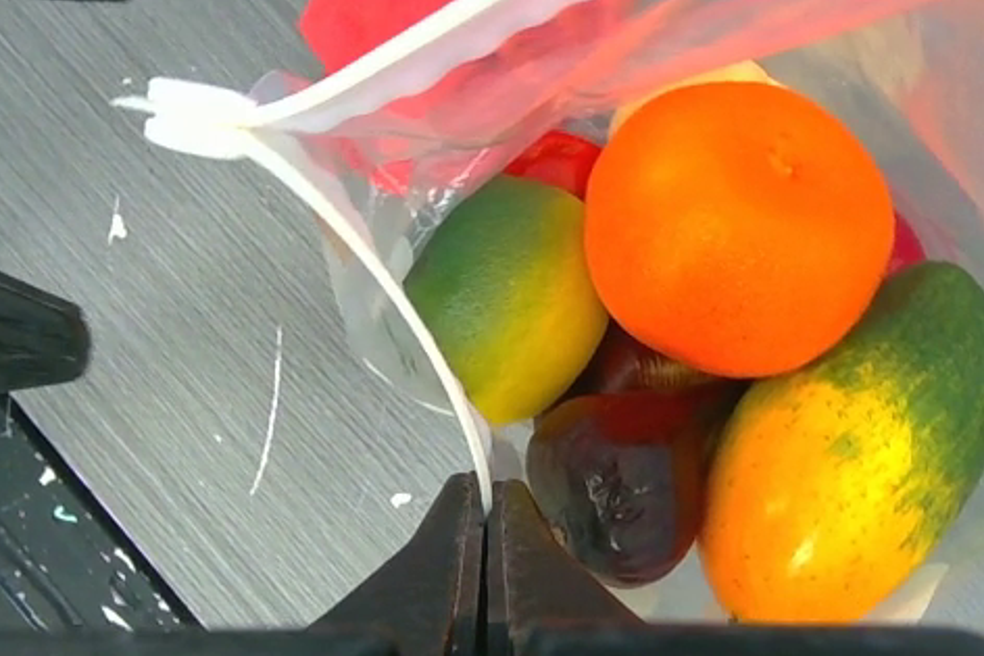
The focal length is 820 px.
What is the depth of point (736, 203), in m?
0.18
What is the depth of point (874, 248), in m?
0.18
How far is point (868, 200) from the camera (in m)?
0.18
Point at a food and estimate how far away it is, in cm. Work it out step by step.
Position in the image: (853, 457)
Edge pixels: (792, 375), (933, 545)
Span in the image = sqrt((933 - 792)^2 + (545 - 375)^2) = 221 px
True span: about 5.3 cm
Distance = focal length * true span / span in the image = 820 * 5.3 / 221 = 19.7 cm
